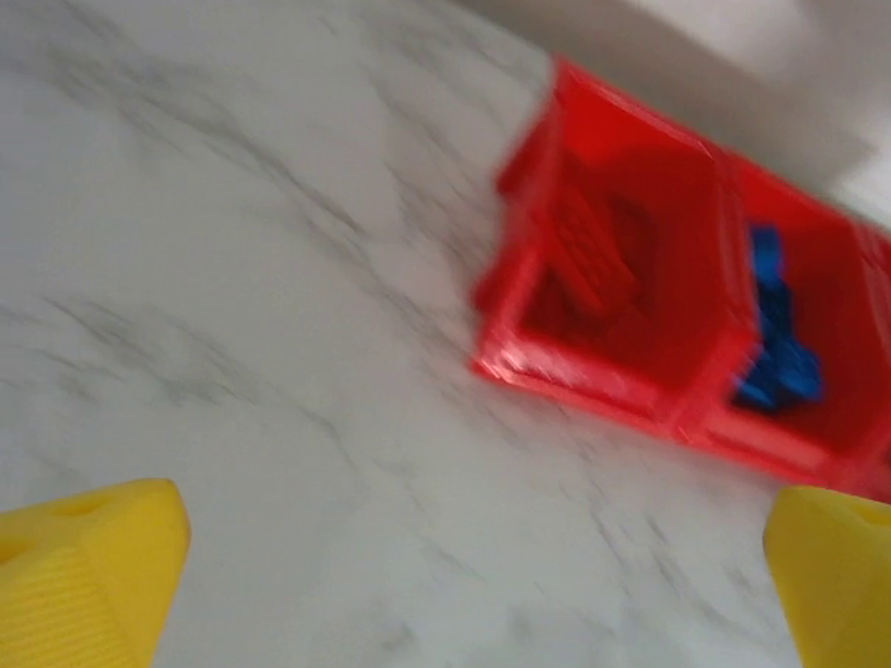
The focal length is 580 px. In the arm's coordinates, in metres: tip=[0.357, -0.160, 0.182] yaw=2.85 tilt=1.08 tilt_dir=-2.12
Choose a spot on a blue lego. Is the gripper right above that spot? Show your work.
Blue lego: at (785, 376)
Going straight down, the gripper lands at: (298, 590)
Offset right in the picture ≈ 0.262 m
Offset up in the picture ≈ 0.128 m
Picture right, in the arm's axes = (cos(yaw), sin(yaw)) = (cos(2.85), sin(2.85)) = (-0.958, 0.287)
Picture up, in the arm's axes = (-sin(yaw), cos(yaw)) = (-0.287, -0.958)
Move = offset right × picture right + offset up × picture up = 0.262 × (-0.958, 0.287) + 0.128 × (-0.287, -0.958) = (-0.288, -0.047) m
Goal = tip + move = (0.357, -0.160) + (-0.288, -0.047) = (0.069, -0.207) m
Length of the move = √((-0.288)² + (-0.047)²) = 0.292 m
Lined up (within 0.02 m)? 0.292 ≥ 0.02, so no
